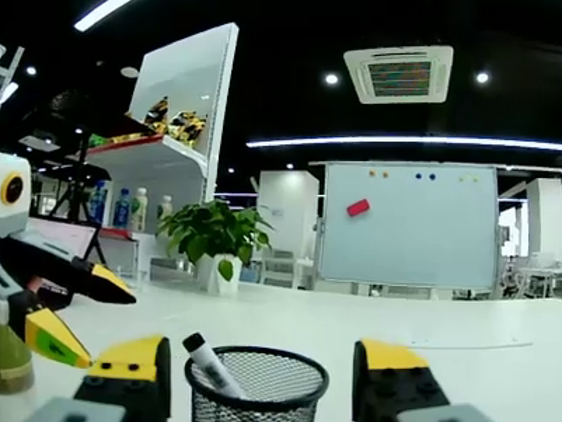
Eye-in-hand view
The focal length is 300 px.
Of the pair point (496, 218) and point (488, 321), the one farther out is point (496, 218).
In the real scene, point (496, 218) and point (367, 247) are separated by 0.7 m, point to point.
Point (273, 133) has a depth from the camera of 4.9 m.
Of point (442, 115) and point (285, 189), the one farther from the camera is point (285, 189).
Point (367, 247) sits 1.4 m from the camera.
Point (266, 300) has a depth from the camera of 0.9 m.
The estimated distance from point (488, 321) to point (285, 189) is 5.1 m.
The actual distance between point (442, 115) and point (273, 133) is close to 2.7 m.
